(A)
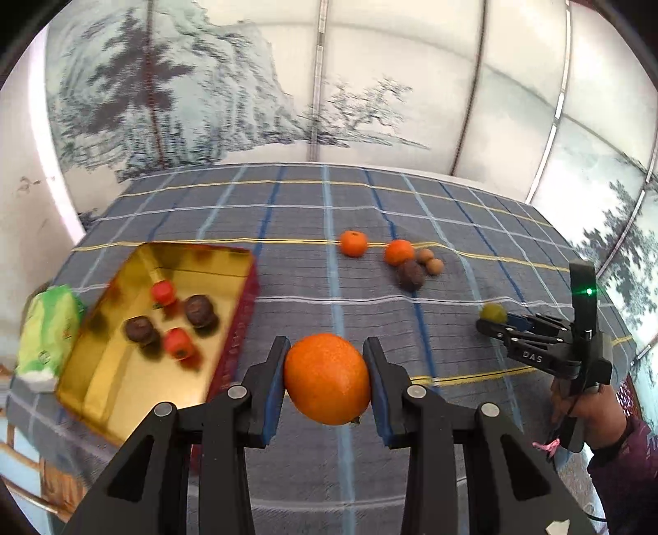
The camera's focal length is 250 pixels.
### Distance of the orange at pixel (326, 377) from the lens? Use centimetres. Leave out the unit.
8.8

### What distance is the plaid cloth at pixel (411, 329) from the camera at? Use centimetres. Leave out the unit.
26.9

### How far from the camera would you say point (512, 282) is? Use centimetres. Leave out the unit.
35.0

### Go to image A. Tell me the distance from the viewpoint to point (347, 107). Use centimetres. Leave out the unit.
63.1

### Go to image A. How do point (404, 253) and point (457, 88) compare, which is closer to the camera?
point (404, 253)

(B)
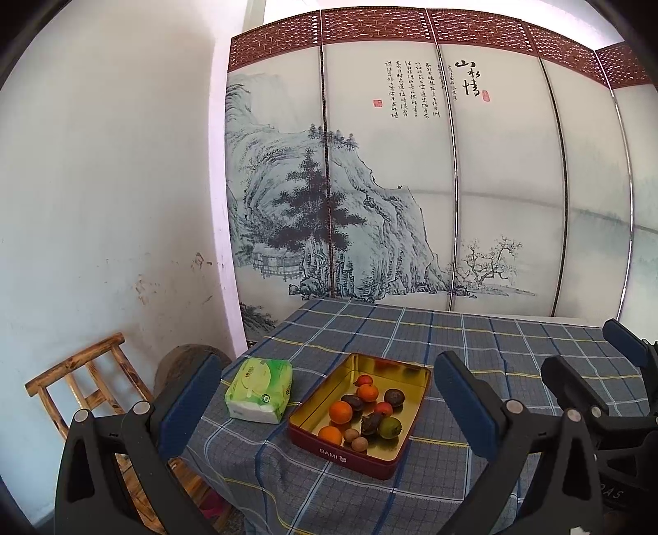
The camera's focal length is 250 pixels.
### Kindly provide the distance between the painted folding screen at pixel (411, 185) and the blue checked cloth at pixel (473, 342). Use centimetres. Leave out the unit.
59.3

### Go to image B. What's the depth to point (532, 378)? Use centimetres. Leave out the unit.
40.7

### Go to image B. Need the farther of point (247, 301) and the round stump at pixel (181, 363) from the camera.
point (247, 301)

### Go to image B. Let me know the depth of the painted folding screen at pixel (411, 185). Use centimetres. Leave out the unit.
86.8

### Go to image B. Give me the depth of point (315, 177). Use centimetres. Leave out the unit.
95.1

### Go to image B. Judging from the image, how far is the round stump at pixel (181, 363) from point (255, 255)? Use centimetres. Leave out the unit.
58.4

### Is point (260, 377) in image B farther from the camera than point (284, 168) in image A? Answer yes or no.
no

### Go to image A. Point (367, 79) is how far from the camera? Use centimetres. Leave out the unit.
56.5

